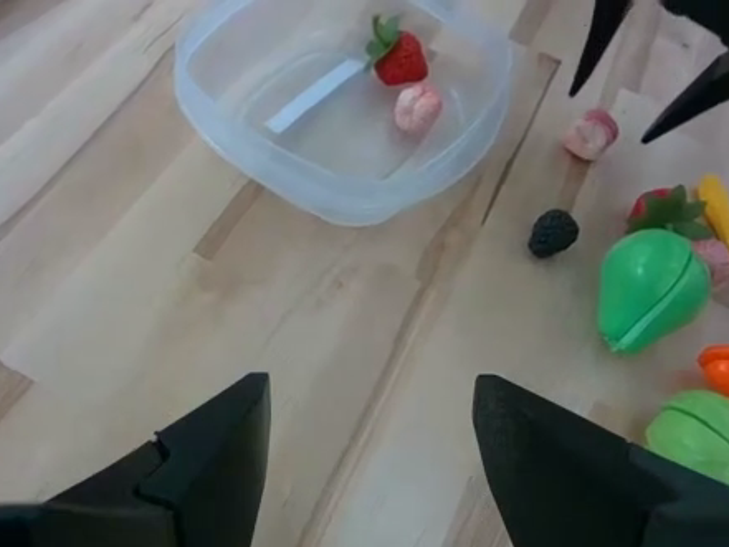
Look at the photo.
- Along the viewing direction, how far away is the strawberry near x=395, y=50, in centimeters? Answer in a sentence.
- From the viewpoint of this photo, the strawberry near x=395, y=50 is 32.3 centimeters away.
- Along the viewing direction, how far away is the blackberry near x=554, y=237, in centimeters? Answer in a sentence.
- From the viewpoint of this photo, the blackberry near x=554, y=237 is 28.8 centimeters away.
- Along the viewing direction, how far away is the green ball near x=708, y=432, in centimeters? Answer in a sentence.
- From the viewpoint of this photo, the green ball near x=708, y=432 is 22.5 centimeters away.
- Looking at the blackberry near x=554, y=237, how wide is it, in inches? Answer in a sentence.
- The blackberry near x=554, y=237 has a width of 0.9 inches.
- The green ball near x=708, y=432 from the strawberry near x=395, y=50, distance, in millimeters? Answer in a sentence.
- The distance separating the green ball near x=708, y=432 and the strawberry near x=395, y=50 is roughly 259 millimeters.
